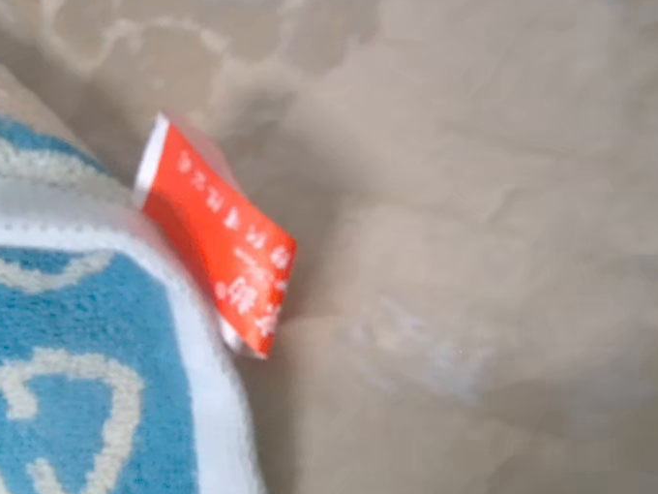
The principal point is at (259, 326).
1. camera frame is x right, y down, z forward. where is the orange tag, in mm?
[-3, -11, 98]
